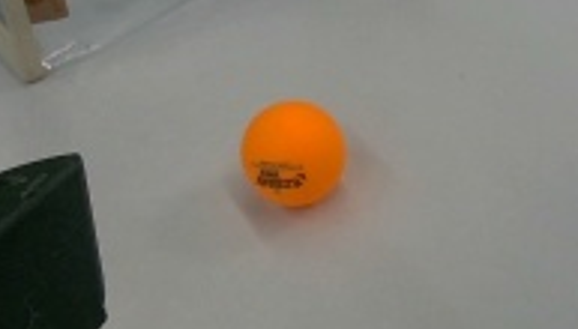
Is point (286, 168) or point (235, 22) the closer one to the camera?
point (286, 168)

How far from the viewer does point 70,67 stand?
13.40 inches

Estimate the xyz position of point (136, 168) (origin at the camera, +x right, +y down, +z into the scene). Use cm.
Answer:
(-6.3, 0.2, 28.5)

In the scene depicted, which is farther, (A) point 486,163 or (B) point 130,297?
(A) point 486,163

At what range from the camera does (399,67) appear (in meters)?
0.31

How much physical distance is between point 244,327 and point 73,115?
0.475 ft

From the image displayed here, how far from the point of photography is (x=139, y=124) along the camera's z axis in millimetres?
305

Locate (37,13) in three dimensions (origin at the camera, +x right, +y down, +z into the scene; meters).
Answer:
(-0.114, -0.070, 0.320)

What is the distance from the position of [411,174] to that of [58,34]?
205mm

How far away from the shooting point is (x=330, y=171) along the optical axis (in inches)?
9.46

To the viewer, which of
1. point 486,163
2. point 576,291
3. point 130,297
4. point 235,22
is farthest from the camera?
point 235,22

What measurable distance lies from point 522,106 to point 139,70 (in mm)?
185

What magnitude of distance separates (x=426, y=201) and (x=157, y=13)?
0.19 meters

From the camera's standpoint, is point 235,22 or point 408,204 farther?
point 235,22

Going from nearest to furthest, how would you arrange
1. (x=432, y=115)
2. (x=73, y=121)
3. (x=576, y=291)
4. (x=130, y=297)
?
(x=576, y=291) < (x=130, y=297) < (x=432, y=115) < (x=73, y=121)

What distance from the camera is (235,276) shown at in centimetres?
24.1

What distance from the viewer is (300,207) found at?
25.9 cm

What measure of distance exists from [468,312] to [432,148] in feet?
0.26

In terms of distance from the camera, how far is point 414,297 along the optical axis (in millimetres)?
225

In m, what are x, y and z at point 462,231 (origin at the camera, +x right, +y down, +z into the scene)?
(0.066, 0.026, 0.241)

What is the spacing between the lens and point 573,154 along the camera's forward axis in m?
0.26

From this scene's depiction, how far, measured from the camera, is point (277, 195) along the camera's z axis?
0.793ft

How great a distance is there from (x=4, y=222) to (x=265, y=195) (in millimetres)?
175
